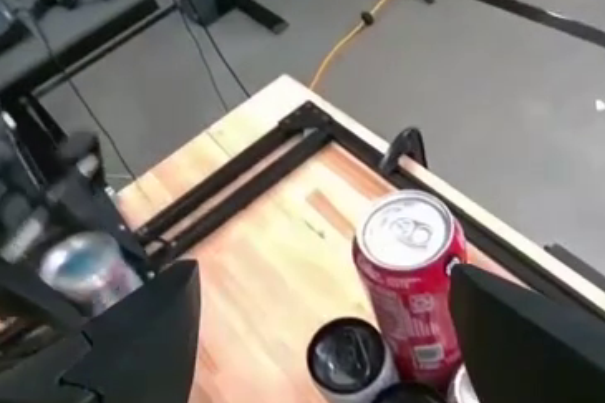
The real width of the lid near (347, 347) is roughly five centimetres.
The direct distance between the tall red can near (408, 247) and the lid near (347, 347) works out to eleven centimetres.
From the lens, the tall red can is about twenty-nine centimetres away.
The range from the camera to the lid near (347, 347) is thirty-six centimetres.
